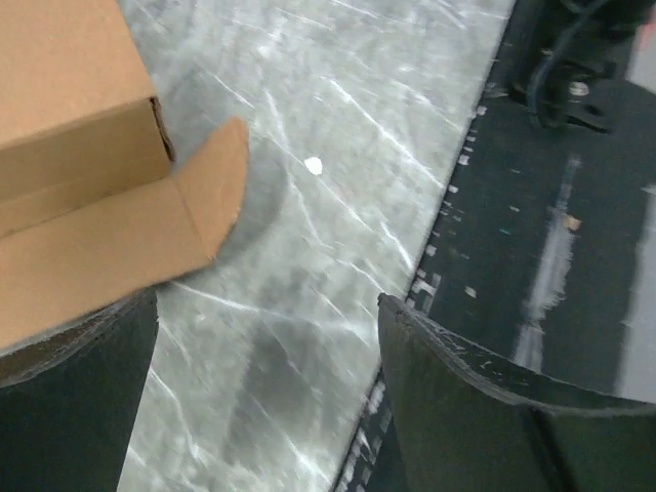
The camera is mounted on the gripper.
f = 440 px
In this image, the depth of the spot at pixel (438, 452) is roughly 3.6 inches.
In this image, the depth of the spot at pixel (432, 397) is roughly 3.8 inches.
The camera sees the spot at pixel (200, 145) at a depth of 9.4 inches.
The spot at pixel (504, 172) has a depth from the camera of 10.5 inches.
